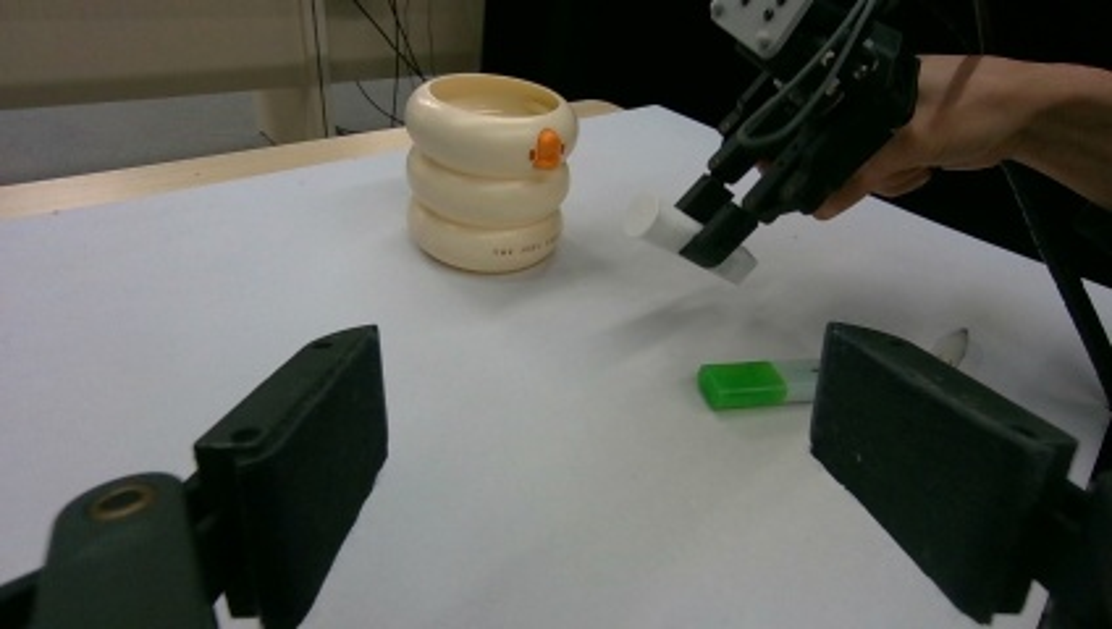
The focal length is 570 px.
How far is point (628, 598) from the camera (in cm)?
20.7
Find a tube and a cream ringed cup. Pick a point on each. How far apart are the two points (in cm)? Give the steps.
Tube: at (664, 226), depth ≈ 29.9 cm
Cream ringed cup: at (486, 169), depth ≈ 31.4 cm
Difference in the image plane ≈ 10.1 cm
Depth difference = 31.4 − 29.9 = 1.5 cm
Straight-line distance = √(difference in the image plane² + depth difference²) = √(10.1² + 1.5²) = 10.2 cm
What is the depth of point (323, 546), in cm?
7.3
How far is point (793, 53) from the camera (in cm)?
26.8
